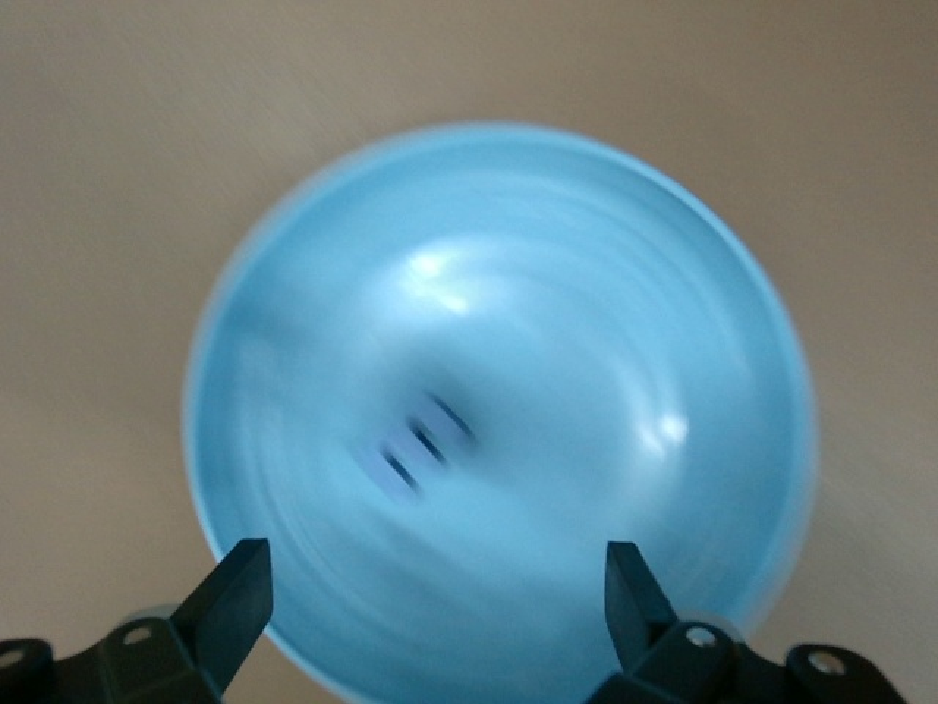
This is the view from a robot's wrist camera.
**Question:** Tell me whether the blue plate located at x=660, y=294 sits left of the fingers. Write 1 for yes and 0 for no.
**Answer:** 0

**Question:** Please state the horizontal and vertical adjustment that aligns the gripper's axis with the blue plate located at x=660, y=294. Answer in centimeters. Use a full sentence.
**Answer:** The sideways and vertical offset from the gripper's axis to the blue plate located at x=660, y=294 is 7.1 cm right and 8.1 cm up.

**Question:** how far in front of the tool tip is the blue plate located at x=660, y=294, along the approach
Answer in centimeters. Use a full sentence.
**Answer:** The along-axis distance from the fingertips to the blue plate located at x=660, y=294 works out to 2.8 cm.

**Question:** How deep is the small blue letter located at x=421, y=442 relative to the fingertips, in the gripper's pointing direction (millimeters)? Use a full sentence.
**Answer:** For the fingertips to be even with the small blue letter located at x=421, y=442, the arm must advance 36 mm.

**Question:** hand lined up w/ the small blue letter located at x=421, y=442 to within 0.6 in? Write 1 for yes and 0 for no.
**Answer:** 0

